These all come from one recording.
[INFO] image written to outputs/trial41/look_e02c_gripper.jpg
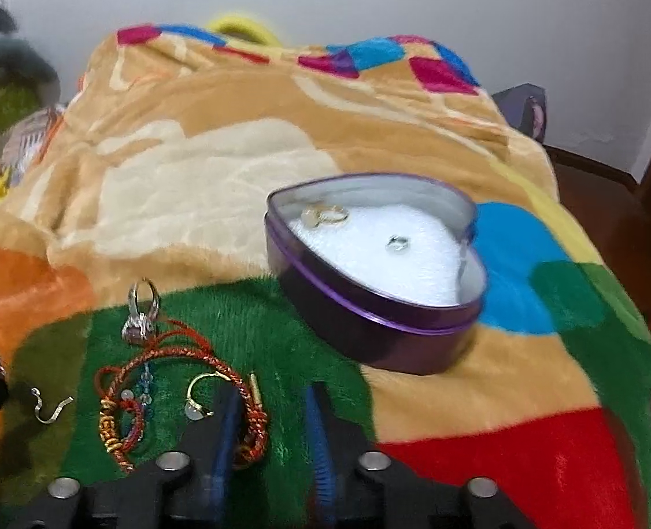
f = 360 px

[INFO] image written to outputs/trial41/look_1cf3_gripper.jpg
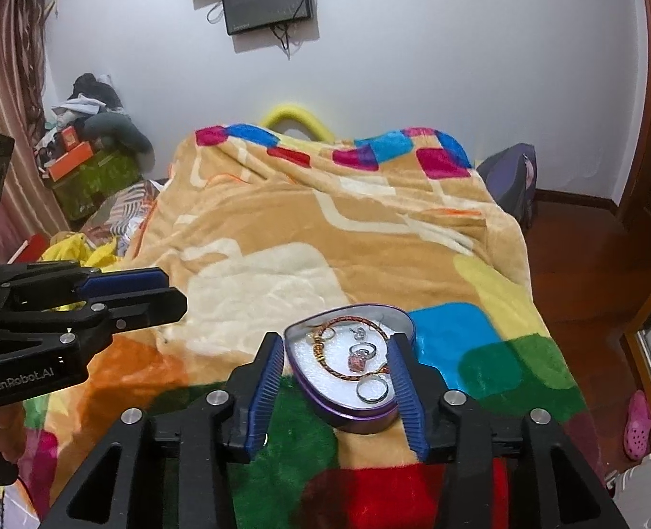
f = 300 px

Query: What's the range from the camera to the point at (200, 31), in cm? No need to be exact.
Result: approximately 105cm
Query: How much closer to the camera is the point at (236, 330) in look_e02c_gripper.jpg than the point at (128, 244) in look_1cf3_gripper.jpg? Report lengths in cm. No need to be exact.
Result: 50cm
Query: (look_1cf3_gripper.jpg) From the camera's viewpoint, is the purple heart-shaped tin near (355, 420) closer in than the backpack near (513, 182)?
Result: yes
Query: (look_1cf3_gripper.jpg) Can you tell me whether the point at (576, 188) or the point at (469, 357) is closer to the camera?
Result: the point at (469, 357)
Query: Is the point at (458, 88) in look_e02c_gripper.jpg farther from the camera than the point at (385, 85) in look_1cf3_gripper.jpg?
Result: no
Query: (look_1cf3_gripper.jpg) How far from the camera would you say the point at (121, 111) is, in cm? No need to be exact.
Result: approximately 131cm
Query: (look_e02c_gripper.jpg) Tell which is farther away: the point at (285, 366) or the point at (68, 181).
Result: the point at (68, 181)
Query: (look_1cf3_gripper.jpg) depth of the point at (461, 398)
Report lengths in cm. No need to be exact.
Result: approximately 7cm
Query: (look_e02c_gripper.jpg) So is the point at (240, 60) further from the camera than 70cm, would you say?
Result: no
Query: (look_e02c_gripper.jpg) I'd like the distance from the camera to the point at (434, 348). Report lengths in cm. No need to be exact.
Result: approximately 12cm
